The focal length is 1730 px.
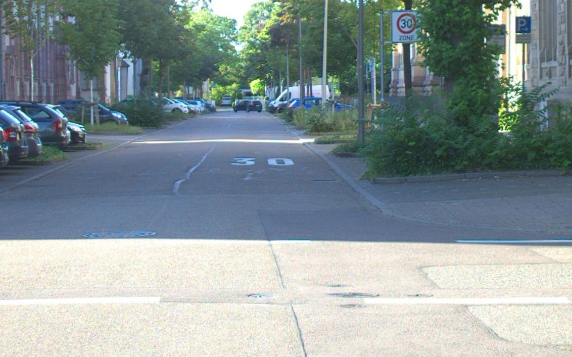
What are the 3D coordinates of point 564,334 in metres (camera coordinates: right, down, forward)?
(1.80, 1.00, 11.19)

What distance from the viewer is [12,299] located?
42.3 ft

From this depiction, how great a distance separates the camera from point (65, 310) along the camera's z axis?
1226 cm

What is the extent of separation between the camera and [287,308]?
12.4m

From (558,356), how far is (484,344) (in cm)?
55

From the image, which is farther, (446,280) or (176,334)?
(446,280)

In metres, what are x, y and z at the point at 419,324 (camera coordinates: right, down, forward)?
(0.90, 0.98, 11.60)

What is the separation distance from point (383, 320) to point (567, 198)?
12.4 m

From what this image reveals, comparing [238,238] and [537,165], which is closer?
[238,238]

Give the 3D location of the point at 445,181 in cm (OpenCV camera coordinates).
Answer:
(272, 5, 2939)

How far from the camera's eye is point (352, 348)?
10546mm

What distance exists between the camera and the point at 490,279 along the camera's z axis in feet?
46.5

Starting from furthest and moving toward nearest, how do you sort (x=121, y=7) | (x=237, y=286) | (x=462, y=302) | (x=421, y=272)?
(x=121, y=7)
(x=421, y=272)
(x=237, y=286)
(x=462, y=302)

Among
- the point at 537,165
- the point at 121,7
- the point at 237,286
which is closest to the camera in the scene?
the point at 237,286

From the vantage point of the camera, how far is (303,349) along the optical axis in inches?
409

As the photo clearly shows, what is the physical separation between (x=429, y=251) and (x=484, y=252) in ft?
1.84

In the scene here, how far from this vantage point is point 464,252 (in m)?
16.6

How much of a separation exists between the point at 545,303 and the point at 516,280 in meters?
1.48

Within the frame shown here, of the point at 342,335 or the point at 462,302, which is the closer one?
the point at 342,335

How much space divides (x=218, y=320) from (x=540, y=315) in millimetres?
2284

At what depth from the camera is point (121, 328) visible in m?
11.3

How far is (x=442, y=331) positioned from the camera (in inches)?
441

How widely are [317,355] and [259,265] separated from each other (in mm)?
5044
